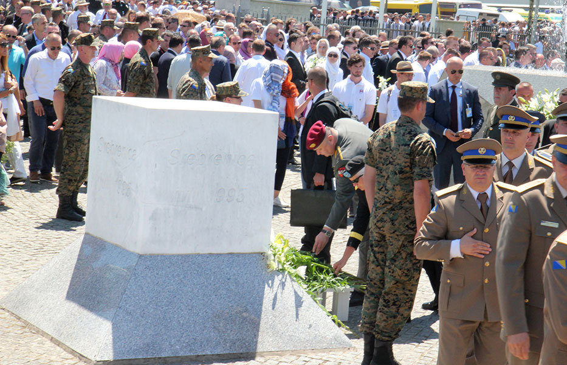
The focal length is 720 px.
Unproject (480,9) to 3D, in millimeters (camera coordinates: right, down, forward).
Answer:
(13059, -11467, 47531)

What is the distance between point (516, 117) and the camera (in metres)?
5.43

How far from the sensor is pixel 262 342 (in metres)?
5.14

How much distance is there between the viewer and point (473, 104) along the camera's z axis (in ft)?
30.3

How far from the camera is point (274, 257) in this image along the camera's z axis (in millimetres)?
5551

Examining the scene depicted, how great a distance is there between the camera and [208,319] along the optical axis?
16.6 ft

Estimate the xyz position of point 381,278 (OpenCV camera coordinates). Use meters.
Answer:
(0.71, 0.69, 5.15)

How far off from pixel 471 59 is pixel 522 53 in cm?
149

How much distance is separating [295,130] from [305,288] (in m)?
4.94

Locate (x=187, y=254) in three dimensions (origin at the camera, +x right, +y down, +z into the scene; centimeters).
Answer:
(-70, 53, 523)

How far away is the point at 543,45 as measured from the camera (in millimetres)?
24875

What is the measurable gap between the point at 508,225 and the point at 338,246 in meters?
4.75

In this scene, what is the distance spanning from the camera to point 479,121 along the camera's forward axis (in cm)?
925

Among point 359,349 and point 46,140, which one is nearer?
point 359,349

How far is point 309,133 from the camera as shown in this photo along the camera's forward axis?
6031 mm

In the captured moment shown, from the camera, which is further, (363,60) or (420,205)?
(363,60)

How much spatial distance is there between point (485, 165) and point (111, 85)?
682cm

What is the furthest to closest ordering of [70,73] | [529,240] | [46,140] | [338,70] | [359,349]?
1. [338,70]
2. [46,140]
3. [70,73]
4. [359,349]
5. [529,240]

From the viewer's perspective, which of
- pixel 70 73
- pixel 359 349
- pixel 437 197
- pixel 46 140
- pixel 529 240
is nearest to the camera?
pixel 529 240

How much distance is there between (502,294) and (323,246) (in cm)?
233

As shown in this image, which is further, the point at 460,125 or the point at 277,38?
the point at 277,38

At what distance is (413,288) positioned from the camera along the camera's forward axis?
16.7 ft

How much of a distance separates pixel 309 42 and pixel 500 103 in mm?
10566
